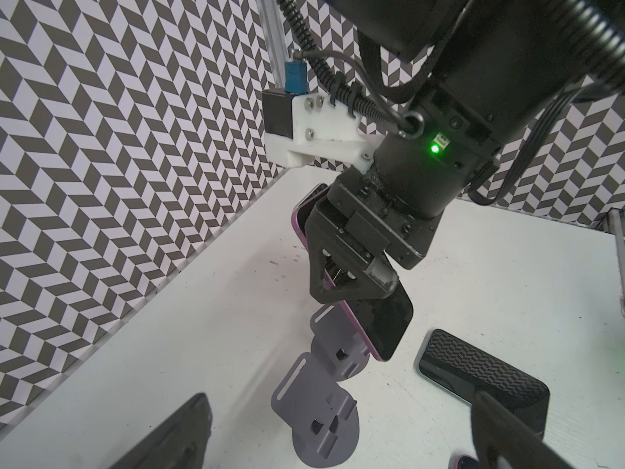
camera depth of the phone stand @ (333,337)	312 mm
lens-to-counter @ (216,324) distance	438 mm
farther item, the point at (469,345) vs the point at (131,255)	The point at (131,255)
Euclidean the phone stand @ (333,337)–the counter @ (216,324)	224 mm
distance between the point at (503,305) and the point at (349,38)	543 mm
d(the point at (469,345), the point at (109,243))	573 mm
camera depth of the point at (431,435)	279 mm
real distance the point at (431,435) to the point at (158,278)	530 mm
